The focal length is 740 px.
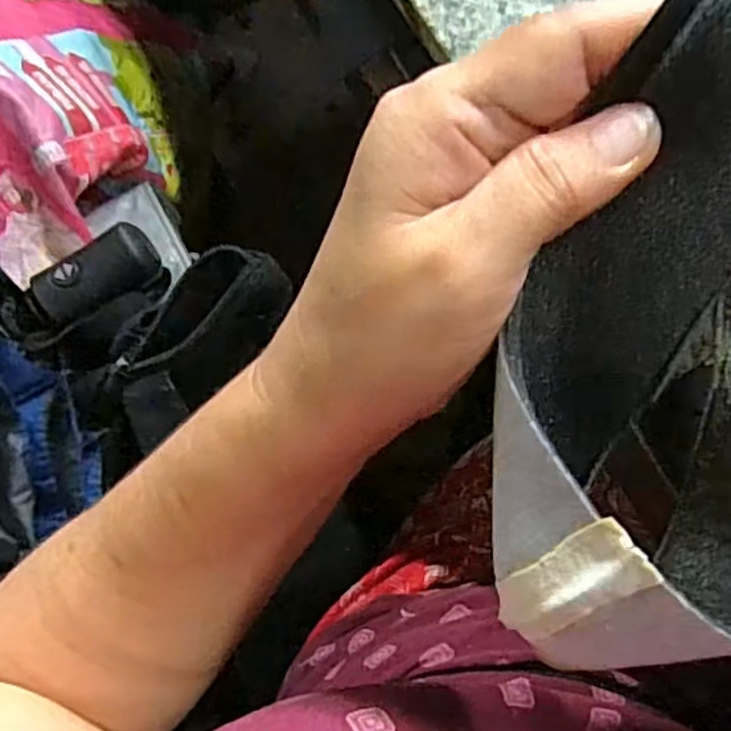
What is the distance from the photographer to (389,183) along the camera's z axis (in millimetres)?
170

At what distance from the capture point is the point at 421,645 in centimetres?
37.5

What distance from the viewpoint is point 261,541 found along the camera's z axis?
0.24 meters

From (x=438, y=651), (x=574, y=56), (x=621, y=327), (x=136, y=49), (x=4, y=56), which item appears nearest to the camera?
(x=574, y=56)

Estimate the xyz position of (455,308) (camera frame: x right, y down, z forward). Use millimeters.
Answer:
(20, -13, 167)

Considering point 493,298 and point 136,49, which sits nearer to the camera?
point 493,298

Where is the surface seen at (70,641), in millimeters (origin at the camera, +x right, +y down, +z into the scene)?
(-99, 94, 257)

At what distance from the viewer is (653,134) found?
167 mm

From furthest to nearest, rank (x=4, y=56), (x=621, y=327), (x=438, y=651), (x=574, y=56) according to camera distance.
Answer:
(x=4, y=56) > (x=438, y=651) > (x=621, y=327) > (x=574, y=56)

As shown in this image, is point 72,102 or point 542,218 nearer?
point 542,218

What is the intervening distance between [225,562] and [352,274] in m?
0.12

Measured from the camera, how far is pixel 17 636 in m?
0.27

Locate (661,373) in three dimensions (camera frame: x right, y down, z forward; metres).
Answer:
(0.075, 0.002, 0.183)

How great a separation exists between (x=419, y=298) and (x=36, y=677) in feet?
0.65

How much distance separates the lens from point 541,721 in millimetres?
267

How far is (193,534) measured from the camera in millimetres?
230

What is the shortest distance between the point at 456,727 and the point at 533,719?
0.134ft

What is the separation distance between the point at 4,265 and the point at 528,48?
1.149 feet

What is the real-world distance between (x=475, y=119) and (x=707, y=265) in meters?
0.06

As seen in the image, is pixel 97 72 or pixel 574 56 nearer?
pixel 574 56

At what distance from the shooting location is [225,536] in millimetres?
230

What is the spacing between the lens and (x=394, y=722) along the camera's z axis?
0.743ft
